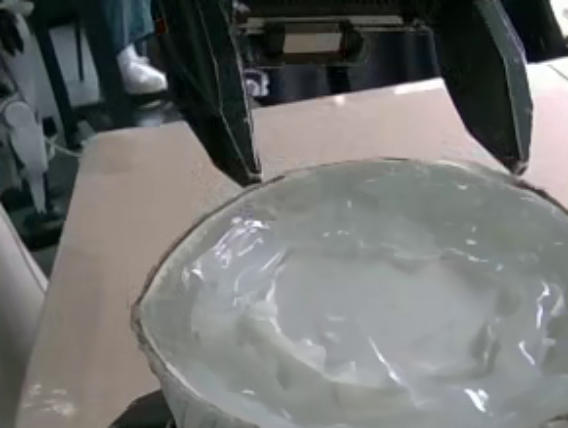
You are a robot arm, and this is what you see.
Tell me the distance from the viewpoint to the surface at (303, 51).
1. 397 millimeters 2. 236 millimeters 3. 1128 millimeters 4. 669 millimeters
2
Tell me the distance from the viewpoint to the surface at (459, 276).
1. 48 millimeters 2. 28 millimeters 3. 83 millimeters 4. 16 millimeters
3
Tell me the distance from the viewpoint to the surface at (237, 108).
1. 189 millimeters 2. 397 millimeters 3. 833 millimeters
1
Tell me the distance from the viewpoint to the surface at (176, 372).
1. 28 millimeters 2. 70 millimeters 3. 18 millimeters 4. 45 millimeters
2
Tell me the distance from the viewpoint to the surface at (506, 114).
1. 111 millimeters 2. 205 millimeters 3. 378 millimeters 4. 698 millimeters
2
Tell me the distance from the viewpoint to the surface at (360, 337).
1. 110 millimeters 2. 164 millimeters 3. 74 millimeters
3
